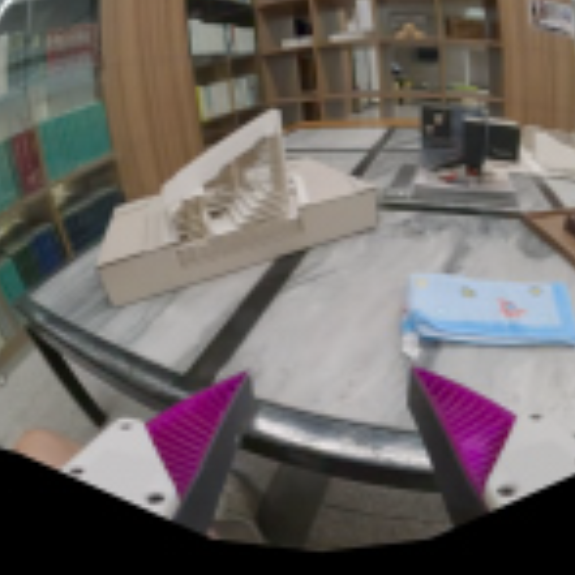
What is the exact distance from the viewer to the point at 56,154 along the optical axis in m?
1.249

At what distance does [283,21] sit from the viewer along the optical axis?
287.5 centimetres

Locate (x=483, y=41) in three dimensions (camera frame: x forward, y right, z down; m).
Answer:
(1.932, 1.603, -2.013)

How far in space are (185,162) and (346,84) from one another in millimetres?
1851

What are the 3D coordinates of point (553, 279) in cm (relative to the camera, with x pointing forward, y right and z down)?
(44.4, 43.9, 0.3)

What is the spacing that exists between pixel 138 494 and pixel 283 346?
0.375 metres

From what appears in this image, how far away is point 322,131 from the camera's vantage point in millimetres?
1748

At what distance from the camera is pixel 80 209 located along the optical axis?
1.451 meters

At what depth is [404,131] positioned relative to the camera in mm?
1567

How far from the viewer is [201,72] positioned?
7.432 ft

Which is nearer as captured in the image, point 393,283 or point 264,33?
point 393,283

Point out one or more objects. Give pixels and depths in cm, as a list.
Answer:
- grey round table (314, 334): 45.6 cm
- monitor (471, 138): 71.6 cm
- white architectural model (228, 209): 64.5 cm
- light blue folded towel (494, 310): 40.1 cm

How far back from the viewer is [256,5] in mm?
2322

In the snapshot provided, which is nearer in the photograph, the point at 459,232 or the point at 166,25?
the point at 459,232

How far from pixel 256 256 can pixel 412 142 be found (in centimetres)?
107.3

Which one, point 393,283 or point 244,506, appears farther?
point 244,506

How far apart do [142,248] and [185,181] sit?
0.523 ft

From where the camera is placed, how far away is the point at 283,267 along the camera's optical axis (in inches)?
23.97
